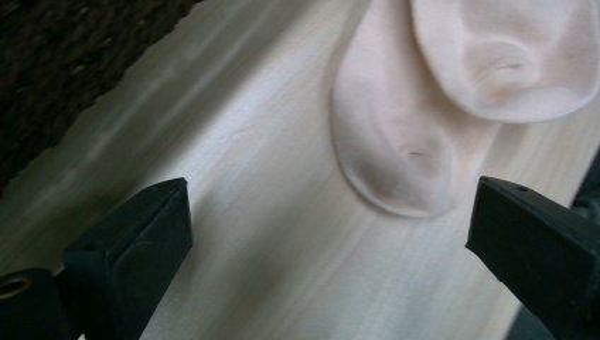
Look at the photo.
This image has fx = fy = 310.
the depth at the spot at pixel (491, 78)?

14.1 cm

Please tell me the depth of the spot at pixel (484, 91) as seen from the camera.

13.9 cm

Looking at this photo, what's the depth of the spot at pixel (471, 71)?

14.3 cm

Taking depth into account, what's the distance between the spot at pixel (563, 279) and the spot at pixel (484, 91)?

10.1 cm

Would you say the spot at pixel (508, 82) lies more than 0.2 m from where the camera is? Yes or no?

no

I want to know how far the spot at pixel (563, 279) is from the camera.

6.2 cm

